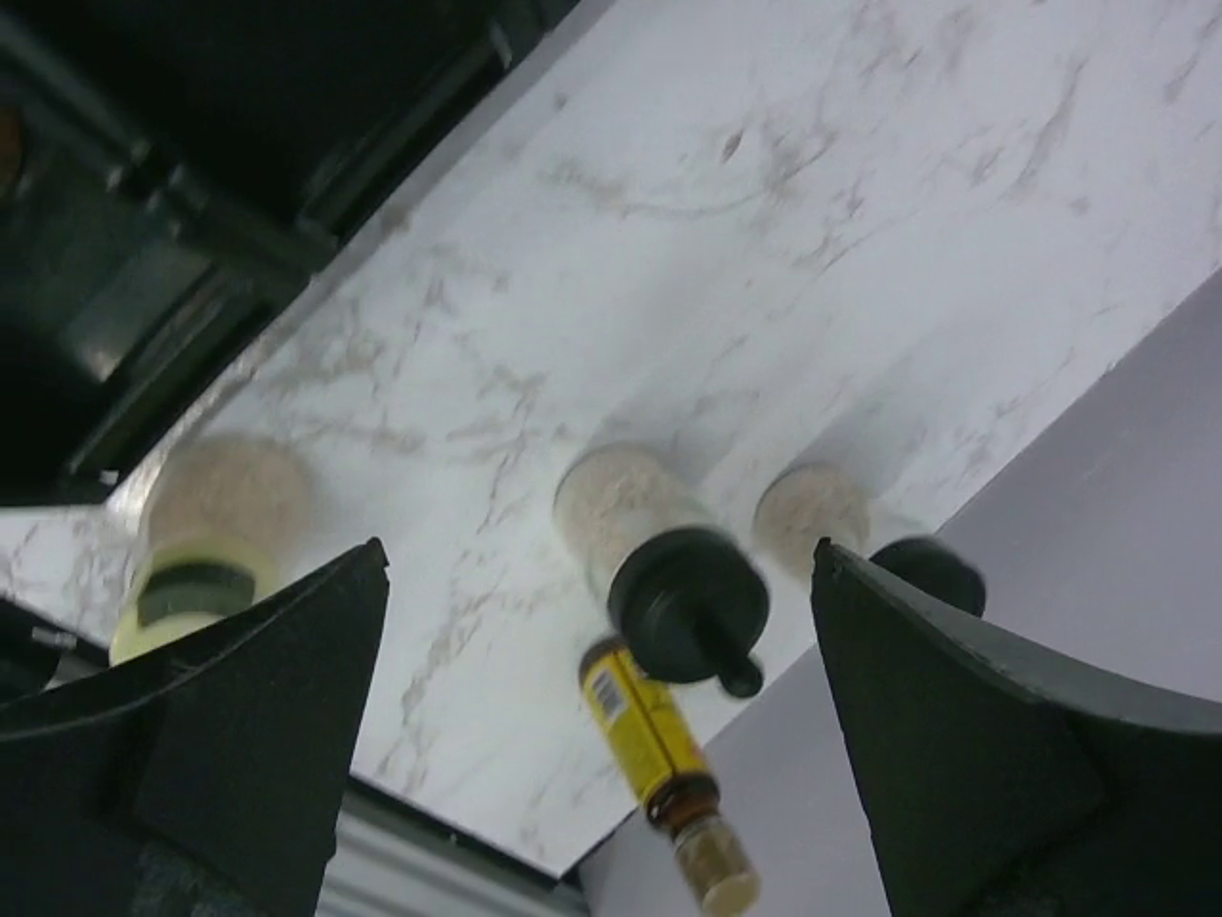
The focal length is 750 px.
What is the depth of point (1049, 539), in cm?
48.1
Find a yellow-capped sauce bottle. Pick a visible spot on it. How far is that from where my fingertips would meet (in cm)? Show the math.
Where the fingertips would meet: at (597, 564), depth ≈ 14.9 cm
Yellow-capped sauce bottle: at (663, 765), depth ≈ 34.1 cm
Ahead = object depth - fingertip depth = 34.1 - 14.9 = 19.2 cm
Right of the fingertips ≈ 2.7 cm
Down from the fingertips ≈ 11.9 cm
Total distance = √(ahead² + right² + down²) = √(19.2² + 2.7² + 11.9²) = 22.7 cm
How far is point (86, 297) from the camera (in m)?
0.28
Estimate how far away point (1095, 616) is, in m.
0.43
